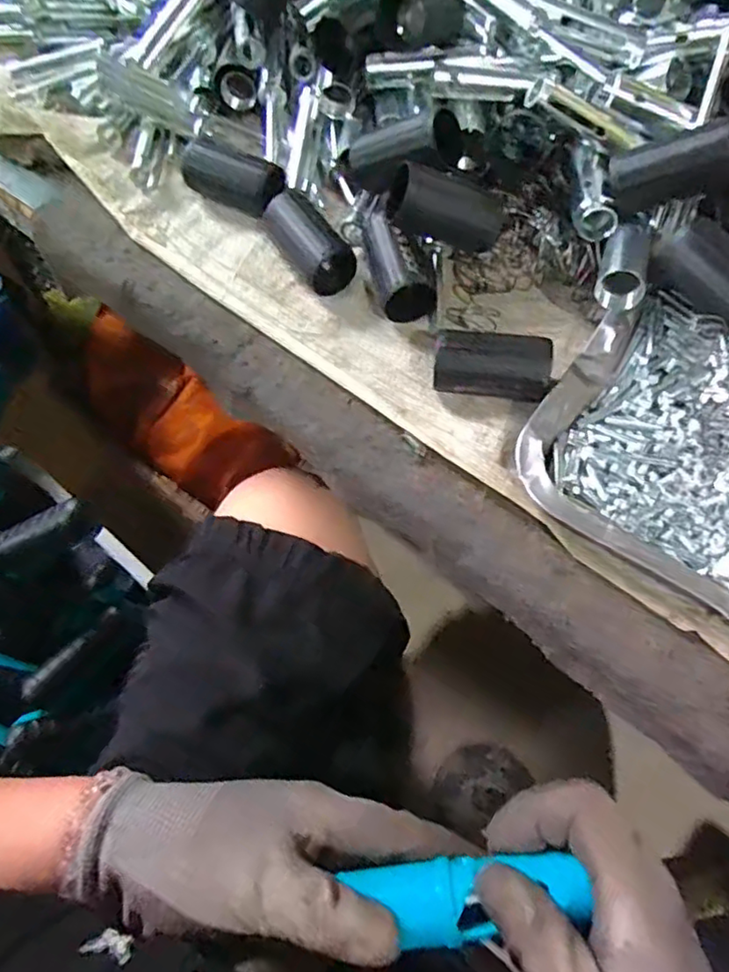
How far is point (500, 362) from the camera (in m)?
0.318
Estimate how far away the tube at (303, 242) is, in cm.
38.7
